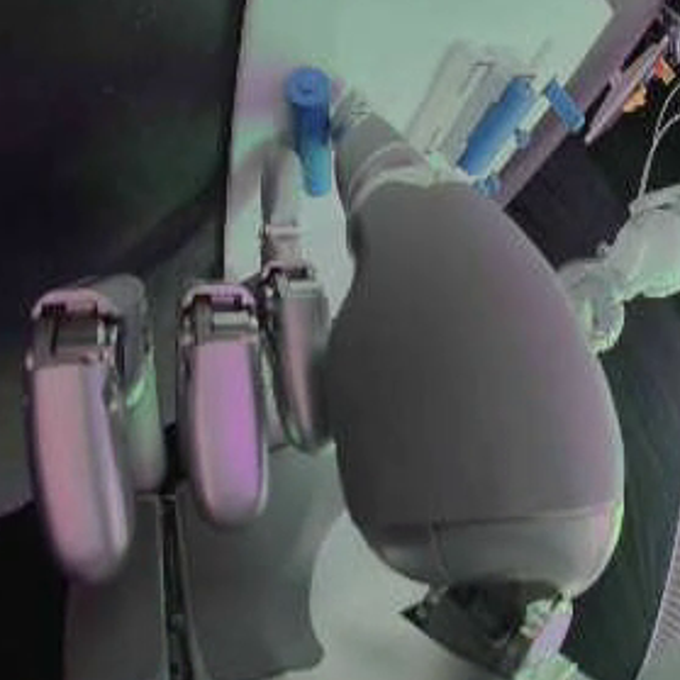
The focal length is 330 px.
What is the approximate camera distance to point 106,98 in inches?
2.55

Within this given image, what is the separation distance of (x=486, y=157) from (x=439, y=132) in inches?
1.75

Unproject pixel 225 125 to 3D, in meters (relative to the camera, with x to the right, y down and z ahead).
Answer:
(-0.041, -0.058, 0.099)

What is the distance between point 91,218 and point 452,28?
6.43 inches

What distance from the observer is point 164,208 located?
11.0cm

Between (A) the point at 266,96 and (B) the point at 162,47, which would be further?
(A) the point at 266,96

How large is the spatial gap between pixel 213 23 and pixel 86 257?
85mm

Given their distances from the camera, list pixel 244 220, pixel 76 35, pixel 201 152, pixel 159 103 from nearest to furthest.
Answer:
pixel 76 35 < pixel 159 103 < pixel 201 152 < pixel 244 220

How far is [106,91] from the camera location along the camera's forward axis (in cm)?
6.3

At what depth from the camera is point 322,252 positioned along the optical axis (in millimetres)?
220

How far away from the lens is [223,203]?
130 mm

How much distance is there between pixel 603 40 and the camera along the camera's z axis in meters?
0.248

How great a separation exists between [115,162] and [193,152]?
2.8cm

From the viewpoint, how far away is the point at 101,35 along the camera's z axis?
0.168 ft

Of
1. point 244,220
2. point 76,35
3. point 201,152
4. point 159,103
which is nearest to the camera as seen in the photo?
point 76,35

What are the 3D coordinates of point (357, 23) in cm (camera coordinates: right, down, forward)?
(0.6, -8.6, 8.9)

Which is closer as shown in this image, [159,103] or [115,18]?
[115,18]

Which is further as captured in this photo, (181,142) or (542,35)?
(542,35)

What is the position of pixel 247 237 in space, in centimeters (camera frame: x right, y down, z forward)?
(-4.6, -3.9, 15.4)

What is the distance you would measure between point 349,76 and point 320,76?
0.065ft

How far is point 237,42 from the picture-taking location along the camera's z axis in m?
0.076

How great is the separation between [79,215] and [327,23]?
100 millimetres

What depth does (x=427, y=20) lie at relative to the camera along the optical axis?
0.341 feet
